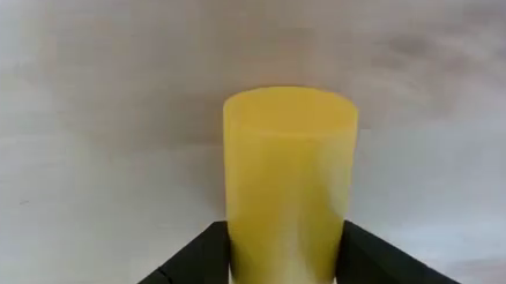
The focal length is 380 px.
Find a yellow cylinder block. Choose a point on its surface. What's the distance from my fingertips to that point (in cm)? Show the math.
Where the fingertips would meet: at (279, 240), depth: about 11.0 cm
Yellow cylinder block: at (289, 124), depth: about 7.8 cm
Ahead = object depth - fingertip depth = 7.8 - 11.0 = -3.2 cm
Right of the fingertips: about -0.1 cm
Down from the fingertips: about -3.0 cm
Distance = sqrt(ahead^2 + right^2 + down^2) = sqrt((-3.2)^2 + (-0.1)^2 + (-3.0)^2) = 4.4 cm
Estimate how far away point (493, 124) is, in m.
0.103
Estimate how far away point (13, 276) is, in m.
0.125
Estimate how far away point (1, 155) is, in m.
0.101
